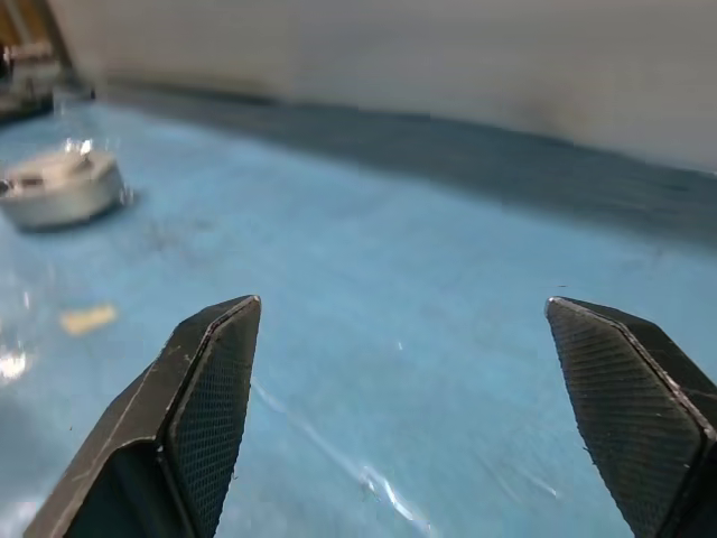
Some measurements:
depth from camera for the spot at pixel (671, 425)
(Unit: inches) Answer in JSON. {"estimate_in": 2.5}
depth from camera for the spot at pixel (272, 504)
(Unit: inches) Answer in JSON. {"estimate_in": 6.2}
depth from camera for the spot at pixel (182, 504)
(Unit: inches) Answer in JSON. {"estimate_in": 2.5}
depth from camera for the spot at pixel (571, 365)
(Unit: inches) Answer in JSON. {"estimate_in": 3.6}
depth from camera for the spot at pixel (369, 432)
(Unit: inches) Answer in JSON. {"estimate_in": 7.2}
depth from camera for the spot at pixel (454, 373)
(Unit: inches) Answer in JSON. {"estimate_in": 8.2}
